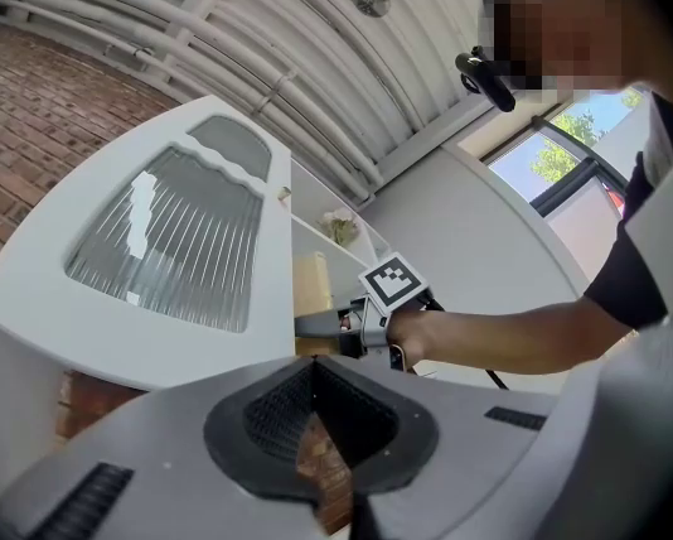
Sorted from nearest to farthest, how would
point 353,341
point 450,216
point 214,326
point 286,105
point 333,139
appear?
point 214,326 < point 353,341 < point 286,105 < point 333,139 < point 450,216

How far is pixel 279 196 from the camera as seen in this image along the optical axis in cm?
35.6

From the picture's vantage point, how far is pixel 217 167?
26.7 centimetres

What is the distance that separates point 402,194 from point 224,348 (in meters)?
1.797

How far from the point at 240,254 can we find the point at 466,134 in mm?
2100

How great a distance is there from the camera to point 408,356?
0.742ft

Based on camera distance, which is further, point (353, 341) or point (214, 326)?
point (353, 341)

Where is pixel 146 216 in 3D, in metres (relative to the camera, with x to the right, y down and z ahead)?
(-0.209, -0.057, 0.146)

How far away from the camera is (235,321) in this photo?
186mm

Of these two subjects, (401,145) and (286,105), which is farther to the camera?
(401,145)

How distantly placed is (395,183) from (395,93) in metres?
0.825

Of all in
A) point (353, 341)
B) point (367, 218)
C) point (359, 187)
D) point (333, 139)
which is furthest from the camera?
point (367, 218)

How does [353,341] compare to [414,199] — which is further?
[414,199]

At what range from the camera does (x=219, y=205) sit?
0.801 feet

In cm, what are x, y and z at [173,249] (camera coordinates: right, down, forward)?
(-17.8, -2.1, 16.4)

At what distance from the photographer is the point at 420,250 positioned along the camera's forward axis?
4.434ft

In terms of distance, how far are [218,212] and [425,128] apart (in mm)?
2094

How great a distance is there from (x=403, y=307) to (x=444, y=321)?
2.22 inches

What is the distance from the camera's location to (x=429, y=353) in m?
0.230

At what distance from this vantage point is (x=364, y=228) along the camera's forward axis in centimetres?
83.3

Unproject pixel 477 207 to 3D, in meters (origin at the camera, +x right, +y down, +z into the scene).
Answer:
(0.999, -0.420, 1.161)

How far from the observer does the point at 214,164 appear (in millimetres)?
262
